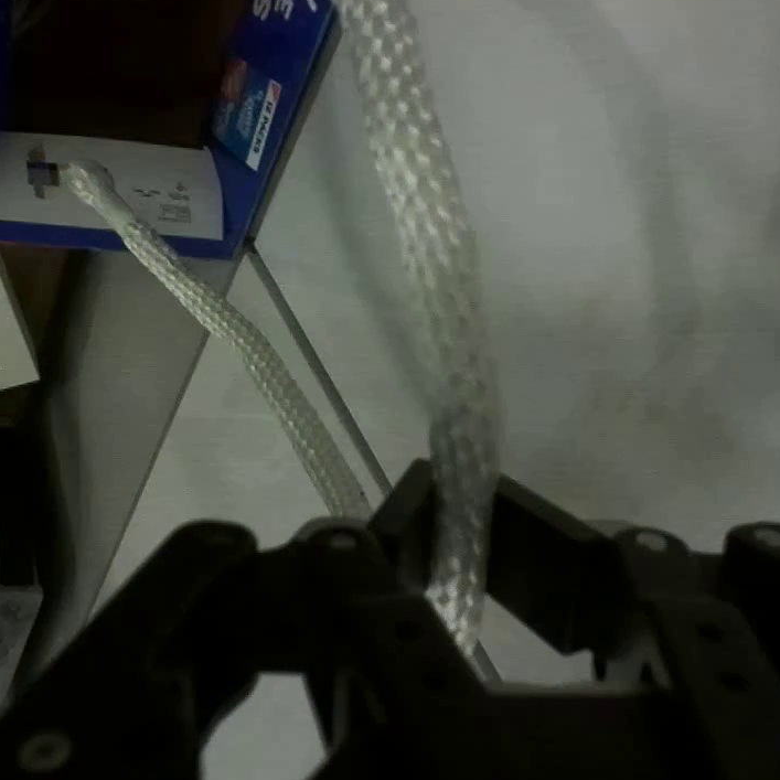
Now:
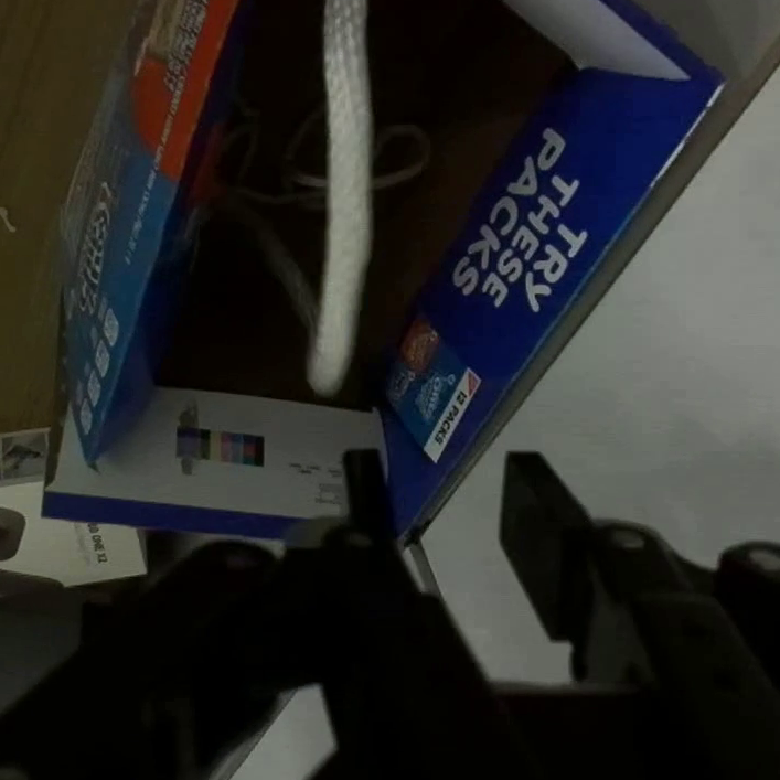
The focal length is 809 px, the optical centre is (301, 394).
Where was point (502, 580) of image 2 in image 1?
[311, 240]
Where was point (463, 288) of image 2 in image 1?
[261, 15]
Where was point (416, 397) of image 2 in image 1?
[236, 123]
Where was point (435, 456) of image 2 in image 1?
[255, 165]
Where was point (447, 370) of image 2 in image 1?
[256, 88]
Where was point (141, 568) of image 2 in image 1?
[33, 372]
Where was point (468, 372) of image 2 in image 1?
[271, 83]
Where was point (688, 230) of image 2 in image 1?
out of view
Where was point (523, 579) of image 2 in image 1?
on the gripper
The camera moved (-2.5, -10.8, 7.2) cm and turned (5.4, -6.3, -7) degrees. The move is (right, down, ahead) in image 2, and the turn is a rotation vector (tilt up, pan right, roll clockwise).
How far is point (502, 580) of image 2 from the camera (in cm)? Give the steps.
Same point in image 1: (311, 240)
Lens distortion: small
Corrected for the turn = (311, 240) rotated by (-5.4, 6.3, 7) degrees = (414, 325)
Disparity in y = 325 - 580 = -255 px
Pixels from centre = 325 - 394 = -69 px
Depth = (focal length × move down - pixels from centre × move ahead) / disparity = (809 × (-10.8) - (-69) × 7.2) / (-255) = (-8737.2 - (-496.8)) / (-255) = -8240.4 / (-255) = 32.3 cm
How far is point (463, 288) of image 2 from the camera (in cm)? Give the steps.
Same point in image 1: (261, 15)
Lens distortion: small
Corrected for the turn = (261, 15) rotated by (-5.4, 6.3, 7) degrees = (390, 106)
Disparity in y = 106 - 288 = -182 px
Pixels from centre = 106 - 394 = -288 px
Depth = (focal length × move down - pixels from centre × move ahead) / disparity = (809 × (-10.8) - (-288) × 7.2) / (-182) = (-8737.2 - (-2073.6)) / (-182) = -6663.6 / (-182) = 36.6 cm
